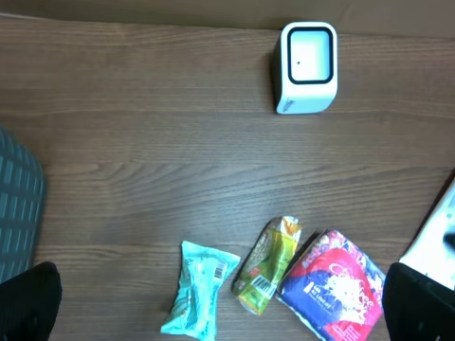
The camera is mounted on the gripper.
<question>Which side would I find the green-yellow packet at (270, 256) on relative to my fingers, left or right?</question>
<answer>Right.</answer>
<question>Give me the side offset to the teal packet at (209, 264), measured from the fingertips. [mm]</question>
<answer>11 mm to the left.</answer>
<question>What's the remaining forward stroke to the teal packet at (209, 264)? [mm]</question>
<answer>259 mm.</answer>
